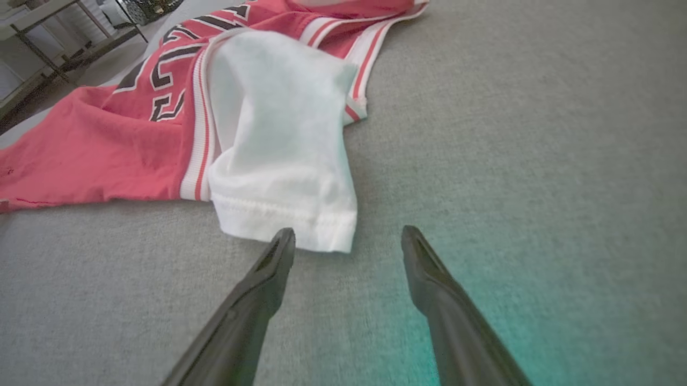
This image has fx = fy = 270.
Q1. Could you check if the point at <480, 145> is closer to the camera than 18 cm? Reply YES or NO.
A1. YES

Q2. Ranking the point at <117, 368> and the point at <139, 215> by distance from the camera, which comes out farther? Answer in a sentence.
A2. Ranking the point at <117, 368> and the point at <139, 215> by depth, the farther comes out as the point at <139, 215>.

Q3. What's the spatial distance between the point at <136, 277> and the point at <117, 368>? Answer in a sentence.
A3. The distance of the point at <136, 277> from the point at <117, 368> is about 4.5 cm.

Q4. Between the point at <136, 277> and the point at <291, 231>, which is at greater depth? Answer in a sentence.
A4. Ranking the point at <136, 277> and the point at <291, 231> by depth, the farther comes out as the point at <136, 277>.

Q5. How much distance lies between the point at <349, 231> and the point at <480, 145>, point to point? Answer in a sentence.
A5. The 3D distance between the point at <349, 231> and the point at <480, 145> comes to 8.1 cm.

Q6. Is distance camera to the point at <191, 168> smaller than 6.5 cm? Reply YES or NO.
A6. NO

